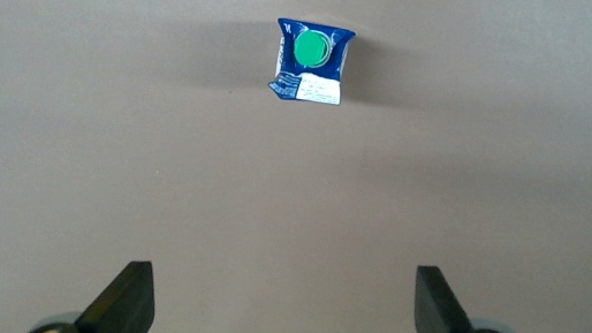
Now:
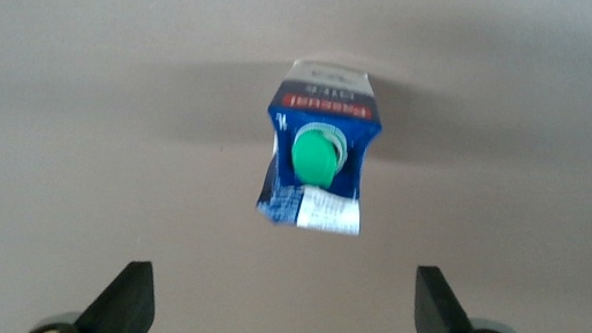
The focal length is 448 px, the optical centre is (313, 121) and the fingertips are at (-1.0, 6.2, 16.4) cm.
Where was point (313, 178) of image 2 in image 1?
[308, 62]
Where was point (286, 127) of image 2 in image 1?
[290, 31]
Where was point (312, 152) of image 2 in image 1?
[308, 44]
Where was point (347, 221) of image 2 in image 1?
[331, 96]
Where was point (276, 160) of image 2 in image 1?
[283, 55]
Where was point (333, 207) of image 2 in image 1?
[321, 87]
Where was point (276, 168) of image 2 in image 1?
[283, 60]
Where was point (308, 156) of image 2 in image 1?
[305, 47]
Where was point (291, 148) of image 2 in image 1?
[294, 44]
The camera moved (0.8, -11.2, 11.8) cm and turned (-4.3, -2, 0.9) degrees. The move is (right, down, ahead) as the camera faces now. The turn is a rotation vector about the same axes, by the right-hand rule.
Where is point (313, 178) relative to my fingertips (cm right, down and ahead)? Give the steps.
In image 1: (308, 62)
Lens distortion: small
Without the rotation = (308, 62) rotated by (4.3, 2, -0.9) degrees = (322, 27)
Disparity in y = 27 - 178 = -151 px
Pixels from centre = 27 - 121 = -94 px
Depth = (focal length · move down - pixels from centre · move ahead) / disparity = (448 · (-11.2) - (-94) · 11.8) / (-151) = (-5017.6 - (-1109.2)) / (-151) = -3908.4 / (-151) = 25.9 cm
Right of the camera = (x - centre x) · depth / focal length = (313 - 313) · 25.9 / 448 = 0.0 cm
Down from the camera = (y - centre y) · depth / focal length = (178 - 121) · 25.9 / 448 = 3.3 cm
Offset = (right, down, depth) - fingertips = (0.0, 3.3, 25.9) - (-1.0, 6.2, 16.4) = (1.0, -2.9, 9.5) cm
Is that point where the fingertips would close? no
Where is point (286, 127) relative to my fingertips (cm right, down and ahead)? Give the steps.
In image 1: (290, 31)
Lens distortion: small
Without the rotation = (290, 31) rotated by (4.3, 2, -0.9) degrees = (304, -4)
Disparity in y = -4 - 127 = -131 px
Pixels from centre = -4 - 121 = -125 px
Depth = (focal length · move down - pixels from centre · move ahead) / disparity = (448 · (-11.2) - (-125) · 11.8) / (-131) = (-5017.6 - (-1475)) / (-131) = -3542.6 / (-131) = 27.0 cm
Right of the camera = (x - centre x) · depth / focal length = (286 - 313) · 27.0 / 448 = -1.6 cm
Down from the camera = (y - centre y) · depth / focal length = (127 - 121) · 27.0 / 448 = 0.4 cm
Offset = (right, down, depth) - fingertips = (-1.6, 0.4, 27.0) - (-1.0, 6.2, 16.4) = (-0.6, -5.8, 10.6) cm
Is that point where the fingertips would close? no
